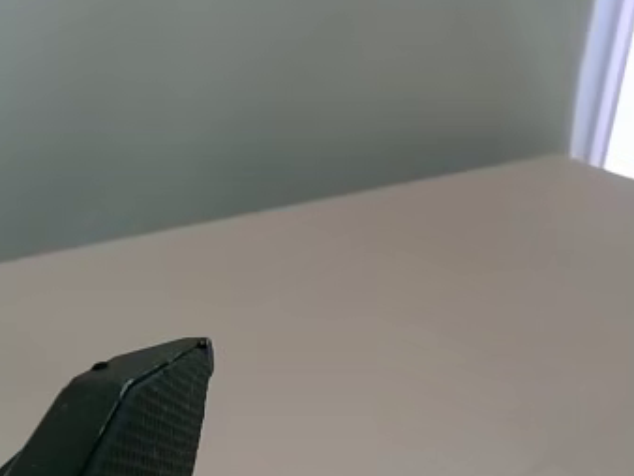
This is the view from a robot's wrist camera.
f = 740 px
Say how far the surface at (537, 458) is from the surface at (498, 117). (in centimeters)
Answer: around 61.4 cm
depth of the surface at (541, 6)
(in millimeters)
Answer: around 893 mm
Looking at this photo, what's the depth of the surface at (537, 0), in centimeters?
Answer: around 88.8 cm
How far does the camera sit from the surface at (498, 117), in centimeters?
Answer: around 90.9 cm
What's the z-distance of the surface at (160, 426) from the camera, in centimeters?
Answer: around 8.3 cm
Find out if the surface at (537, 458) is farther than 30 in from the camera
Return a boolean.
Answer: false
